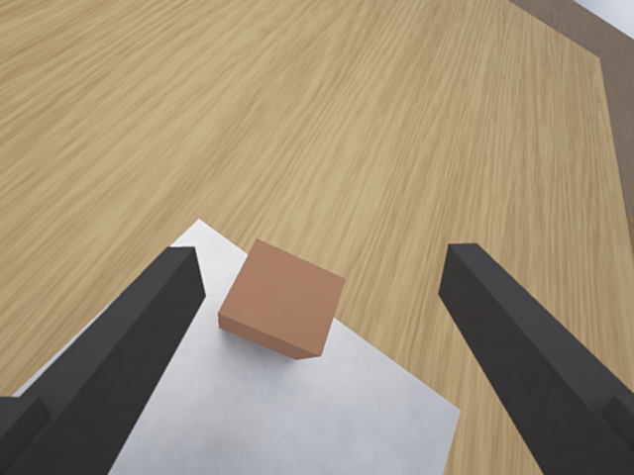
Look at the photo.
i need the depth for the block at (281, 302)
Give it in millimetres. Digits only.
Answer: 180
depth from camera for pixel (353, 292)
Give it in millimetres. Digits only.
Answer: 270
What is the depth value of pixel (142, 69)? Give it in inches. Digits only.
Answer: 11.9
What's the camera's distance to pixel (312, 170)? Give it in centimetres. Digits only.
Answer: 31.3
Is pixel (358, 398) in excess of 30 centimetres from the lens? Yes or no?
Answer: no
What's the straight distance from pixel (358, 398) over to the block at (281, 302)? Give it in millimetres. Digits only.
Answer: 117
